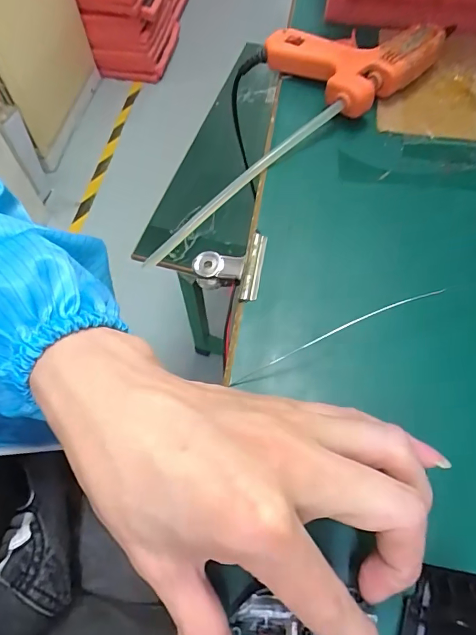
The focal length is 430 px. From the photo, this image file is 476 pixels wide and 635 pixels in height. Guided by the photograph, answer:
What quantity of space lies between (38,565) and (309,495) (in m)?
0.25

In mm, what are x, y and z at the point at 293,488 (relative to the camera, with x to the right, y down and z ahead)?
(20, 61, 154)

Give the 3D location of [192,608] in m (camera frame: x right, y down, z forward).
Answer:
(-0.017, 0.112, 0.166)

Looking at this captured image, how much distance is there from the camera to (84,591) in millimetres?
363

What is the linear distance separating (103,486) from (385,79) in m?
0.35

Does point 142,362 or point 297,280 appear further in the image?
point 297,280

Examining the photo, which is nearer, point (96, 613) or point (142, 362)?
point (142, 362)

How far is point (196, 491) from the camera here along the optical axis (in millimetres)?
145

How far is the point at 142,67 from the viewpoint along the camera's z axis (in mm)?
1663

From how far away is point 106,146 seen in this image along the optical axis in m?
1.53

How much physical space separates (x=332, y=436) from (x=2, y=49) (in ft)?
4.24

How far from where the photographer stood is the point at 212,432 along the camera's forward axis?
16.1 cm

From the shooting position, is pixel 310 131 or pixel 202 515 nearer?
pixel 202 515

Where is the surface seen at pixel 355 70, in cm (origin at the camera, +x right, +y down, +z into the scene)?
(8.8, -18.6, 32.4)

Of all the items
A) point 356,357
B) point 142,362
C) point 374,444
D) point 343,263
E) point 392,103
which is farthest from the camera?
point 392,103

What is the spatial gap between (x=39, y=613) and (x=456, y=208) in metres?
0.40

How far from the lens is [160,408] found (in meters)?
0.17

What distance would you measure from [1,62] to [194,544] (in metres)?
1.32

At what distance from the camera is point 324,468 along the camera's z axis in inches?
6.33

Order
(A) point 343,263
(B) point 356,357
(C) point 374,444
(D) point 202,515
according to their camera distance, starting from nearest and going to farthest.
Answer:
1. (D) point 202,515
2. (C) point 374,444
3. (B) point 356,357
4. (A) point 343,263

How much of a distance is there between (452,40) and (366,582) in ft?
1.38

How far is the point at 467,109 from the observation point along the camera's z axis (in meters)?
0.34

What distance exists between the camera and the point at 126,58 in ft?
5.49
